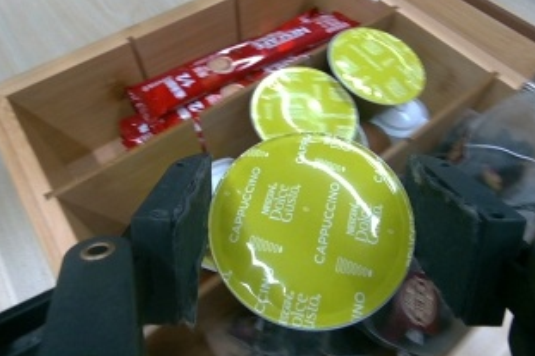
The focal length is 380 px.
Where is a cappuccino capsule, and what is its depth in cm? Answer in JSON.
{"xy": [310, 207], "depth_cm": 8.1}
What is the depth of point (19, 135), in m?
0.17
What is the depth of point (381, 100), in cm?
18.7
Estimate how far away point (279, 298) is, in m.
0.07
